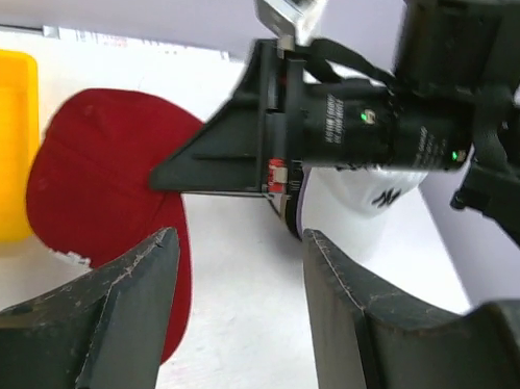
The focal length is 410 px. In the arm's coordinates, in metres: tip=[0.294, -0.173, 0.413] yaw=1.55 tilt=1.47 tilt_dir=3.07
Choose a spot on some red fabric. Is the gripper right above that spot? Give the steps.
Red fabric: pixel (91, 203)
Going straight down, the gripper lands at: (79, 378)
Error right in the image ≈ -0.045 m (as if seen from straight overhead; perspective puts the point's pixel right of the landing spot)
Error up in the image ≈ 0.082 m
Image right, in the arm's axes = (cos(yaw), sin(yaw)) = (cos(1.55), sin(1.55)) = (0.021, 1.000)
Image up, in the arm's axes = (-sin(yaw), cos(yaw)) = (-1.000, 0.021)
Move = error right × image right + error up × image up = -0.045 × (0.021, 1.000) + 0.082 × (-1.000, 0.021) = (-0.083, -0.043) m
Goal = tip + move = (0.294, -0.173) + (-0.083, -0.043) = (0.211, -0.216) m
Length of the move = √((-0.083)² + (-0.043)²) = 0.093 m
Lined up (within 0.02 m)? 0.093 ≥ 0.02, so no
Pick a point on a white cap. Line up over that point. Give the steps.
White cap: pixel (346, 204)
Going straight down, the gripper lands at: (79, 378)
Error right in the image ≈ 0.261 m
Error up in the image ≈ 0.209 m
Image right, in the arm's axes = (cos(yaw), sin(yaw)) = (cos(1.55), sin(1.55)) = (0.021, 1.000)
Image up, in the arm's axes = (-sin(yaw), cos(yaw)) = (-1.000, 0.021)
Move = error right × image right + error up × image up = 0.261 × (0.021, 1.000) + 0.209 × (-1.000, 0.021) = (-0.204, 0.265) m
Goal = tip + move = (0.294, -0.173) + (-0.204, 0.265) = (0.090, 0.092) m
Length of the move = √((-0.204)² + 0.265²) = 0.334 m
Lined up before the move (within 0.02 m)? 0.334 ≥ 0.02, so no
